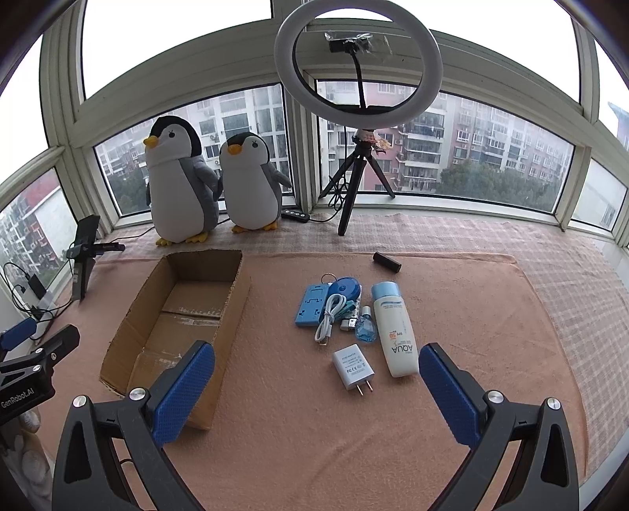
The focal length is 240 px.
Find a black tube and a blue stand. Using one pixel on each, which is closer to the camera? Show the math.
Black tube: at (387, 262), depth ≈ 40.7 cm
Blue stand: at (309, 306), depth ≈ 34.9 cm
Depths: 34.9 < 40.7
Closer: blue stand
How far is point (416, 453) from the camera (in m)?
0.197
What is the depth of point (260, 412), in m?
0.248
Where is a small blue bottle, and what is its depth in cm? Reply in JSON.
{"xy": [366, 328], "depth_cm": 30.8}
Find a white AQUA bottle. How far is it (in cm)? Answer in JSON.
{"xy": [395, 330], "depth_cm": 29.2}
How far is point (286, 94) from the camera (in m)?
0.399
